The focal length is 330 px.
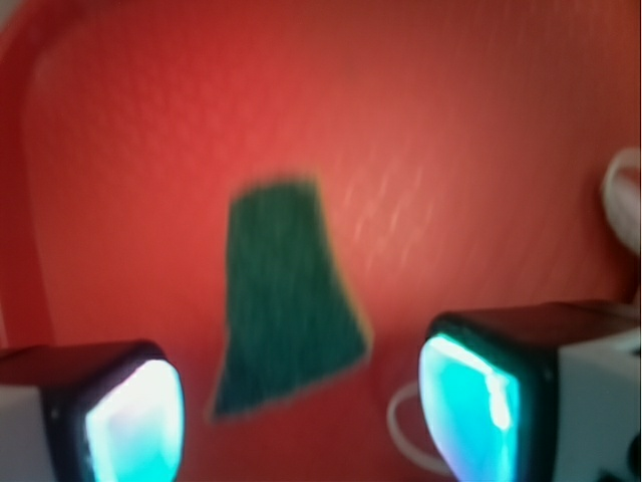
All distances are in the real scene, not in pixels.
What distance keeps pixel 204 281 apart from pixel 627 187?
13.7 centimetres

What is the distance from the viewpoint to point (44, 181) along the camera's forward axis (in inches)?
4.57

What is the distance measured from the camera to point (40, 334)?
0.354 ft

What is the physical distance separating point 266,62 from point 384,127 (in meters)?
0.05

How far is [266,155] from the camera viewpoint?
109 millimetres

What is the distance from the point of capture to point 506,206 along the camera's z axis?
0.10 meters

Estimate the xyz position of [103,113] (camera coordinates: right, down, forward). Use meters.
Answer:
(-0.073, -0.048, 0.115)

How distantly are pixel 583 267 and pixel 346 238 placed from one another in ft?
0.25

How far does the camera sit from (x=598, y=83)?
0.10 meters

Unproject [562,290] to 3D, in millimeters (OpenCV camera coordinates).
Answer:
(80, 14, 97)

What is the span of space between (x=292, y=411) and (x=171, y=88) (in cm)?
11.6

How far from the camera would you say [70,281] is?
112 millimetres

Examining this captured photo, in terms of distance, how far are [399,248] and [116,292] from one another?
95mm

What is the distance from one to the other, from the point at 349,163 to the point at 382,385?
0.07 metres

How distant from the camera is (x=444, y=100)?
0.342 feet

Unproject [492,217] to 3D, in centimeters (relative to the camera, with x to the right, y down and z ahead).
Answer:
(5.8, -0.9, 10.1)

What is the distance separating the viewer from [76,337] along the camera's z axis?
0.11 m

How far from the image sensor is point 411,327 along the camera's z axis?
101 millimetres
